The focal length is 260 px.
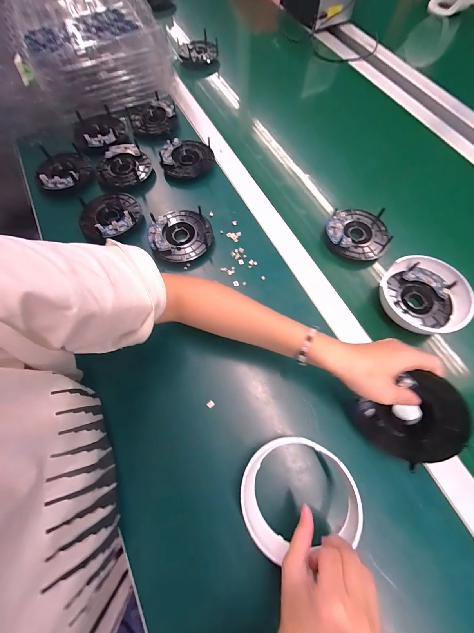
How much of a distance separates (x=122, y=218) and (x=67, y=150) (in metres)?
0.23

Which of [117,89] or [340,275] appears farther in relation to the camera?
[117,89]

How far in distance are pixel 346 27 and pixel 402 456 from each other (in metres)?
1.10

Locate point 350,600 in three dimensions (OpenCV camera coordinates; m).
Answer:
(0.086, 0.216, 0.201)

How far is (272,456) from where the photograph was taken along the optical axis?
31.8 cm

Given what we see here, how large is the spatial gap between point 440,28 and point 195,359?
1.26 metres

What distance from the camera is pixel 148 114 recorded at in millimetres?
550

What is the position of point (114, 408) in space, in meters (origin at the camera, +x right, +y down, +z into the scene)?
(-0.153, 0.116, 0.333)

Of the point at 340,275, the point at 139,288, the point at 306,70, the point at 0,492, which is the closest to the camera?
the point at 0,492

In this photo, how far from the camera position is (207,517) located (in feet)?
1.00

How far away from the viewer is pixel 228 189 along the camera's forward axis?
0.49 metres

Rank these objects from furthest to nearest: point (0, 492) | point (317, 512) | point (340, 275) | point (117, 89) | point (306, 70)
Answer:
point (306, 70) → point (117, 89) → point (340, 275) → point (317, 512) → point (0, 492)

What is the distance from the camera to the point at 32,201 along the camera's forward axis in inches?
20.96

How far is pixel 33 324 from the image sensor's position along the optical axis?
19.2 centimetres

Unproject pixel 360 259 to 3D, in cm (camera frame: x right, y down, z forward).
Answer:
(19.8, -9.2, 42.3)

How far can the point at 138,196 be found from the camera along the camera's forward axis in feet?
1.58

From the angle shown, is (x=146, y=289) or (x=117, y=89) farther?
(x=117, y=89)

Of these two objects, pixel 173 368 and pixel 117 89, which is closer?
pixel 173 368

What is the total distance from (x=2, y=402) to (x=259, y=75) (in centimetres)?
127.1

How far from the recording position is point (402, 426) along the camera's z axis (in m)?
0.28

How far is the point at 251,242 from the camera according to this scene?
43.8cm

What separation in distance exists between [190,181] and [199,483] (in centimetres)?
49.0

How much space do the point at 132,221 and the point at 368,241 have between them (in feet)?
1.27
